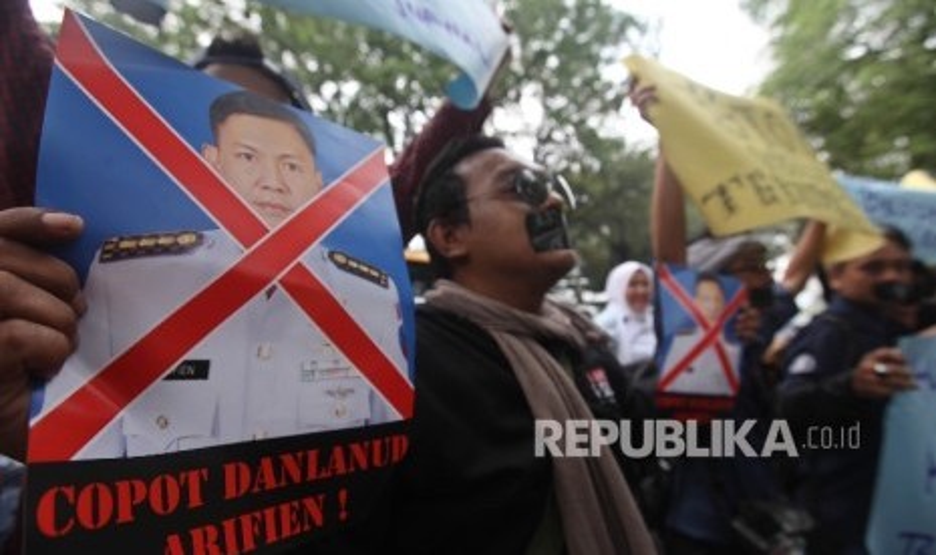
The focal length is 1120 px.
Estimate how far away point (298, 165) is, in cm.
73.4
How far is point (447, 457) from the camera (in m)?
0.973
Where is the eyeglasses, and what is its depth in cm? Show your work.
Pixel: (536, 188)
Edge pixels: (465, 198), (570, 188)
Size in the image = sqrt((570 - 465)**2 + (198 - 188)**2) = 105 px
Real size ~ 11.0 cm
Depth = focal length * real size / size in the image = 1120 * 11.0 / 105 = 117.3 cm
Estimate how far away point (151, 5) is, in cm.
77.5
